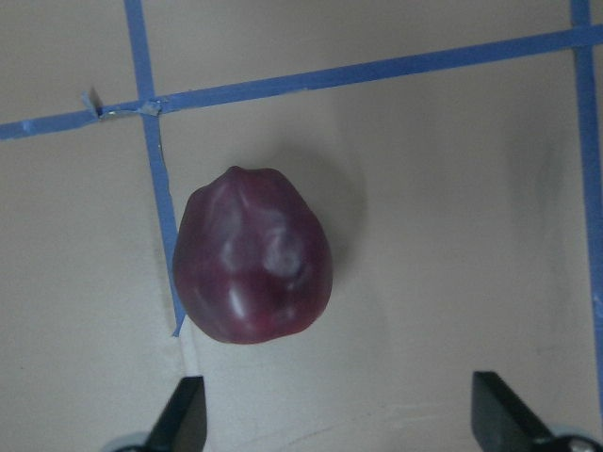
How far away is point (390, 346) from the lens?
0.26 meters

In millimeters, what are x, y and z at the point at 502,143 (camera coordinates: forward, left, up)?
(239, -108, 45)

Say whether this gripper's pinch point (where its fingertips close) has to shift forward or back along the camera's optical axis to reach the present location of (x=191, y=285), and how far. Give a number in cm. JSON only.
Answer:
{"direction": "forward", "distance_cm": 4.3}

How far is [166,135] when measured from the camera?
255 mm

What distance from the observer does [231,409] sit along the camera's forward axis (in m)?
0.27

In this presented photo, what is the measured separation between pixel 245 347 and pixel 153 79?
166 millimetres

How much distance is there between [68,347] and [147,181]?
11.9 centimetres

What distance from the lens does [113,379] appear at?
276 millimetres

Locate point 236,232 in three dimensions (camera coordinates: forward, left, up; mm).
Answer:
(197, 30, -3)

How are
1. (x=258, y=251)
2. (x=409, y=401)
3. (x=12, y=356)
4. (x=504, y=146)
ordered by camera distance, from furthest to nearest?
(x=12, y=356) > (x=409, y=401) > (x=504, y=146) > (x=258, y=251)

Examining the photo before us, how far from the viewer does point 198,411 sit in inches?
5.38

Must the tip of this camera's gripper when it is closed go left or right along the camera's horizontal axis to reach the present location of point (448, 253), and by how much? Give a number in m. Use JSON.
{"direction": "right", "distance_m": 0.071}

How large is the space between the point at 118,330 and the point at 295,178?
14.6 centimetres

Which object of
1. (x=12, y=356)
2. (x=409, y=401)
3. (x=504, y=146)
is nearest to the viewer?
(x=504, y=146)

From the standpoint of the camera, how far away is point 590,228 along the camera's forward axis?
9.45 inches

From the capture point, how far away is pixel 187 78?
249mm

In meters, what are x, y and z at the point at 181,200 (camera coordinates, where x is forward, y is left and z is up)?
(0.258, 0.072, 0.015)

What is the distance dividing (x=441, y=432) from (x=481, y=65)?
21.2 centimetres

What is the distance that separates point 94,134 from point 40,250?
81 mm

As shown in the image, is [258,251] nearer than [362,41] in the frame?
Yes

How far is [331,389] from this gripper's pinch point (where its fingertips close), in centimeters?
11.2

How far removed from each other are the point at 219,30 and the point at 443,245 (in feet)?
0.57

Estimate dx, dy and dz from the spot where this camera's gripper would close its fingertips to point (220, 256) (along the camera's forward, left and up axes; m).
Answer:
(0.036, 0.049, 0.044)

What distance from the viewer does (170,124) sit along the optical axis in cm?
25.4

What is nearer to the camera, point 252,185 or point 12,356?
point 252,185

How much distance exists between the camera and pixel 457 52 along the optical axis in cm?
23.5
